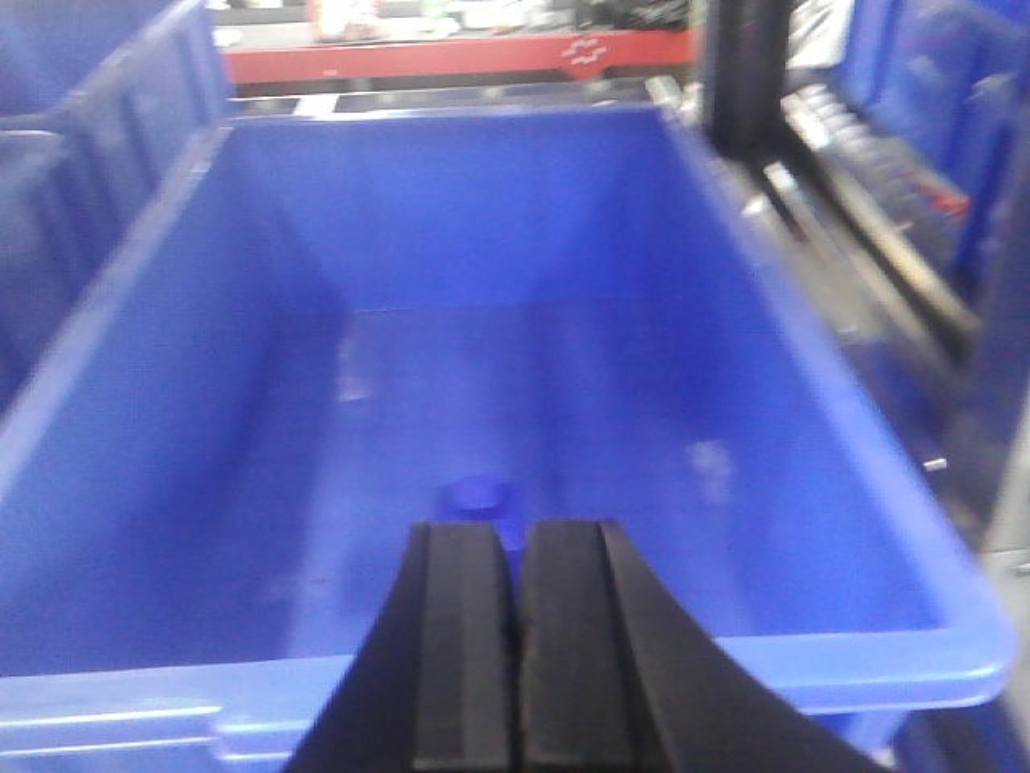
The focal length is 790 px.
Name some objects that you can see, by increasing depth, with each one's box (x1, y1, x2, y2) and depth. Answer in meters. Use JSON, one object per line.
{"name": "blue plastic bin", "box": [0, 105, 1014, 771], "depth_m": 0.500}
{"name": "blue plastic bin", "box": [0, 132, 98, 414], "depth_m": 0.573}
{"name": "blue plastic bin", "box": [837, 0, 1030, 298], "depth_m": 0.804}

